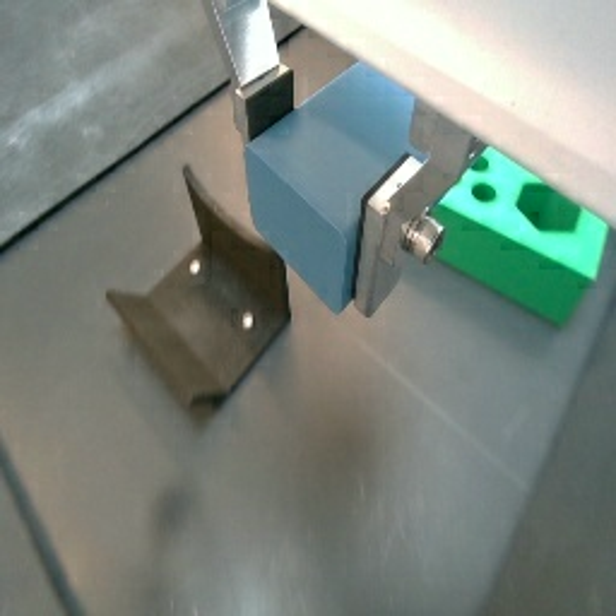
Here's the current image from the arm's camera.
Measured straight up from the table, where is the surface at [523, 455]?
0.0 inches
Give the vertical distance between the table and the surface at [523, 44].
9.6 inches
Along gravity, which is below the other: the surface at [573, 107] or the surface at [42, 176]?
The surface at [42, 176]
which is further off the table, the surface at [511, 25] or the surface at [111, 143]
The surface at [511, 25]
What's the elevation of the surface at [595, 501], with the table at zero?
1.3 inches
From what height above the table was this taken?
10.8 inches
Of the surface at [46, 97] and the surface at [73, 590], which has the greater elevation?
The surface at [46, 97]
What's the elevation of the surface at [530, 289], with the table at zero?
0.7 inches
